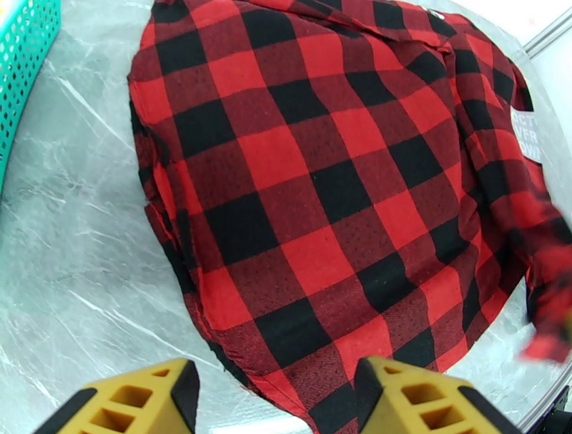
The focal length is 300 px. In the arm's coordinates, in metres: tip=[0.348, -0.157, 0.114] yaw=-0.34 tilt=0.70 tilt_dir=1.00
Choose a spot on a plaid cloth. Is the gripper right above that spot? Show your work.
Plaid cloth: at (350, 207)
Spot straight below the gripper: (252, 329)
Offset right in the picture ≈ 0.071 m
Offset up in the picture ≈ 0.085 m
Picture right, in the arm's axes = (cos(yaw), sin(yaw)) = (cos(-0.34), sin(-0.34)) = (0.943, -0.333)
Picture up, in the arm's axes = (-sin(yaw), cos(yaw)) = (0.333, 0.943)
Move = offset right × picture right + offset up × picture up = 0.071 × (0.943, -0.333) + 0.085 × (0.333, 0.943) = (0.095, 0.057) m
New position = tip + move = (0.348, -0.157) + (0.095, 0.057) = (0.443, -0.100) m
Distance to move = √(0.095² + 0.057²) = 0.111 m
Lined up (within 0.02 m)? 0.111 ≥ 0.02, so no
